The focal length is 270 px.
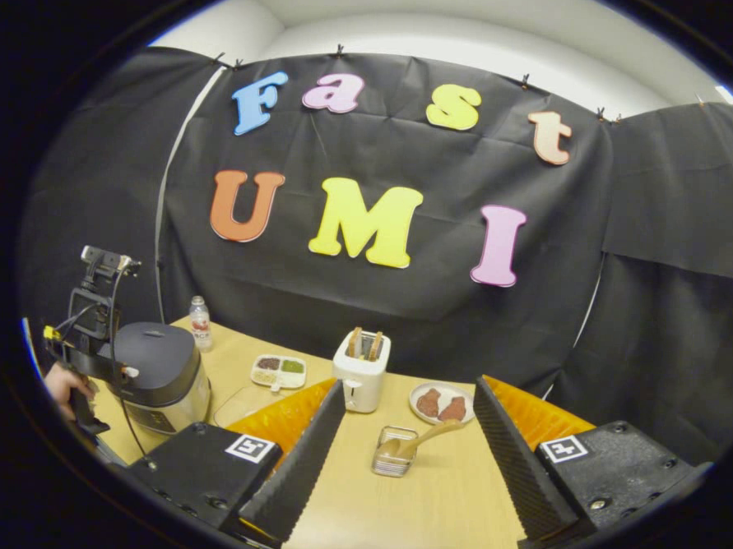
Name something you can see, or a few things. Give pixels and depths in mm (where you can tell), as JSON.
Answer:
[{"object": "white toaster", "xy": [361, 375], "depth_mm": 565}, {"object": "wire chopstick holder", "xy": [393, 461]}, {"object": "small bottle", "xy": [201, 323], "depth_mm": 698}, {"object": "wooden table", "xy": [403, 505]}, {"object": "cooker", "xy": [161, 375]}, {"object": "wooden spoon", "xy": [427, 434], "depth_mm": 364}]

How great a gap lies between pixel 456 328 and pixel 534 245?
0.452 metres

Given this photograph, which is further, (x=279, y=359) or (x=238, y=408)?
(x=279, y=359)

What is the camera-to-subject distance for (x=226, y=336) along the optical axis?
0.874 metres

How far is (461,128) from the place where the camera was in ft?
2.697

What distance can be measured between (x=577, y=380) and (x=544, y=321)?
0.317 meters

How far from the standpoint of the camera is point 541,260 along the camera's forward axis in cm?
81.2

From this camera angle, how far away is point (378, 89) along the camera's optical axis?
0.832 meters

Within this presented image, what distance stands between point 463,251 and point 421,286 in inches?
7.98

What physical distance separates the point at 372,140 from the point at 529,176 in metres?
0.614

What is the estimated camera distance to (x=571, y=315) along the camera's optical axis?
0.791 meters

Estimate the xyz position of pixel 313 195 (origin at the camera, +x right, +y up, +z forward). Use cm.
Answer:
(-20.4, 32.8, 92.7)

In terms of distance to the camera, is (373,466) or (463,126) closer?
(373,466)

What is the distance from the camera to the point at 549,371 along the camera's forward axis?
0.823 m

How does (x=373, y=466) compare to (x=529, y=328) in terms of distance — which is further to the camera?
(x=529, y=328)

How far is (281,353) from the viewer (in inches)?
33.15

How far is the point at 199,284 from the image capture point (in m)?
0.992

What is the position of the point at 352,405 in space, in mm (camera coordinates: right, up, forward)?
(-46, -366, 587)
